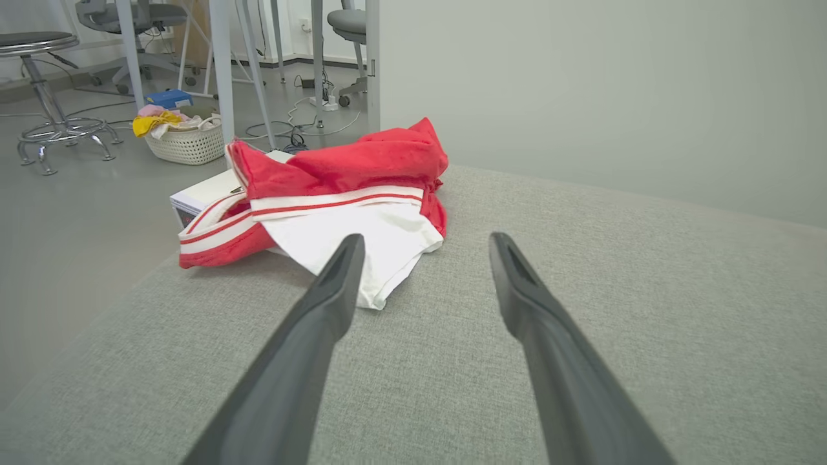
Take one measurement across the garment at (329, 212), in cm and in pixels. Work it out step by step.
True size ≈ 22.8 cm
Edge pixels: (202, 211), (445, 214)
Apparent size = sqrt((445 - 202)^2 + (214 - 211)^2) = 243 px
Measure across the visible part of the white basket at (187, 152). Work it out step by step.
True size ≈ 12.8 cm
Edge pixels: (182, 130), (191, 165)
Apparent size = sqrt((191 - 182)^2 + (165 - 130)^2) = 36 px
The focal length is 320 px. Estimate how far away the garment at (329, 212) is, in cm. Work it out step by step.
Distance from the camera = focal length * true size / apparent size = 320 * 22.8 / 243 = 30.0 cm
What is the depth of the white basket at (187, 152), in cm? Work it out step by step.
Distance from the camera = focal length * true size / apparent size = 320 * 12.8 / 36 = 113.8 cm
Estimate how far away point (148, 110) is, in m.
1.194
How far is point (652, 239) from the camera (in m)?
0.330
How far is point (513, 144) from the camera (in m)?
0.680
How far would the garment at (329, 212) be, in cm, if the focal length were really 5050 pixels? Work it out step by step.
Distance from the camera = focal length * true size / apparent size = 5050 * 22.8 / 243 = 473.8 cm
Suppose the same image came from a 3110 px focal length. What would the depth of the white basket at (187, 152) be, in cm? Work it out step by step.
Distance from the camera = focal length * true size / apparent size = 3110 * 12.8 / 36 = 1105.8 cm
